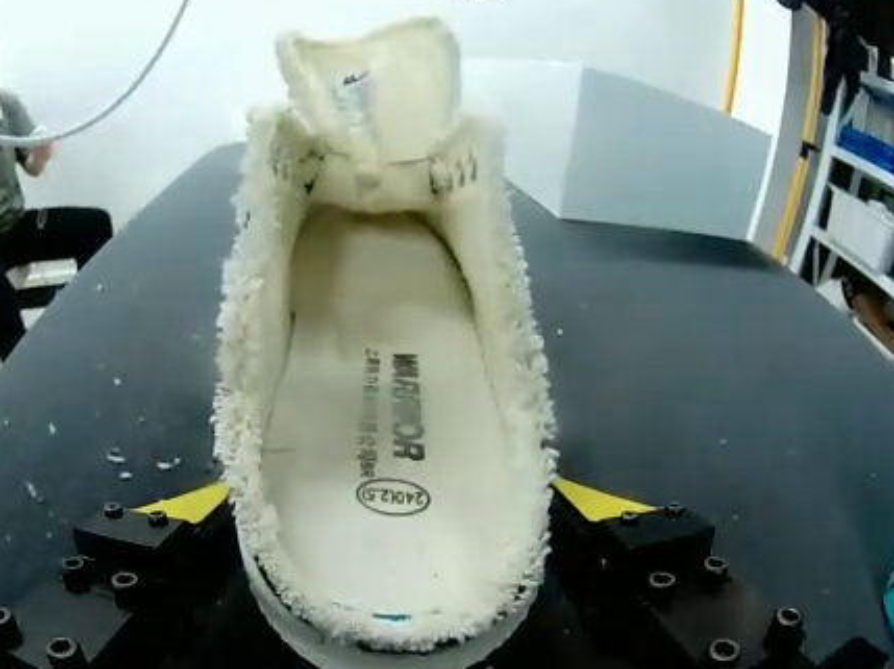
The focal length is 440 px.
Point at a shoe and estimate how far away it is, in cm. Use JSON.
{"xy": [384, 409], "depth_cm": 12.6}
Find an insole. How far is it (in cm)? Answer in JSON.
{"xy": [388, 484], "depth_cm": 10.2}
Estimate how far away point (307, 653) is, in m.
0.072
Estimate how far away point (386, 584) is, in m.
0.076
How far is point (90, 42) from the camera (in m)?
1.002
